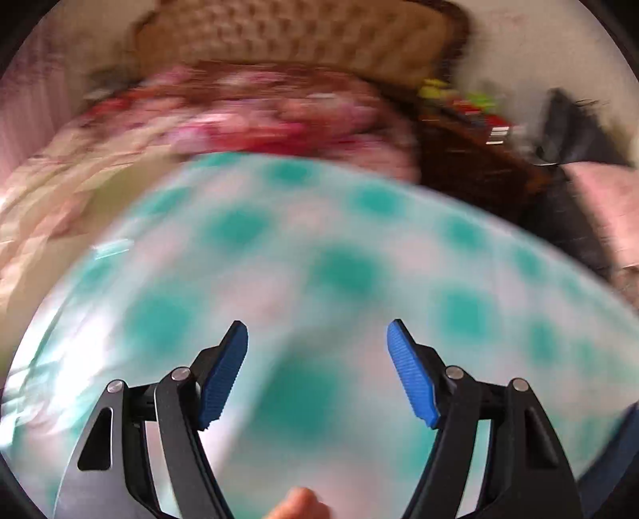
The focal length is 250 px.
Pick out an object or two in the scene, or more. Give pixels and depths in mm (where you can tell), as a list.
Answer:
- bare checked cloth (340, 272): 209 mm
- floral bed (260, 120): 465 mm
- pants (615, 451)

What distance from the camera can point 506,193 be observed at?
700mm

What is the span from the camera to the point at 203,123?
0.43 metres

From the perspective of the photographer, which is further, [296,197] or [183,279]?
[296,197]

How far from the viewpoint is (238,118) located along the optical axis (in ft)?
1.47

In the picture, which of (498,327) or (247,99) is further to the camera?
(247,99)

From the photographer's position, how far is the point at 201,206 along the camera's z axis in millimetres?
245

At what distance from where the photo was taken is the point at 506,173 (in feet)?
2.15

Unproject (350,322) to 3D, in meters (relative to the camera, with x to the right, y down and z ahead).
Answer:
(0.024, 0.045, 0.180)

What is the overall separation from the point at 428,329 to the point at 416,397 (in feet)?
0.38

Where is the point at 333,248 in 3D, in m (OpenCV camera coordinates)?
(0.014, -0.013, 0.226)

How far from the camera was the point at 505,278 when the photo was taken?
217mm

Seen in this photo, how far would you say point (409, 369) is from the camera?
8.7 centimetres

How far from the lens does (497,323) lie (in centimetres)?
18.2

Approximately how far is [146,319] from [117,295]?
46mm

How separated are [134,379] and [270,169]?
0.918 ft

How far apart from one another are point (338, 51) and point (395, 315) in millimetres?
1197
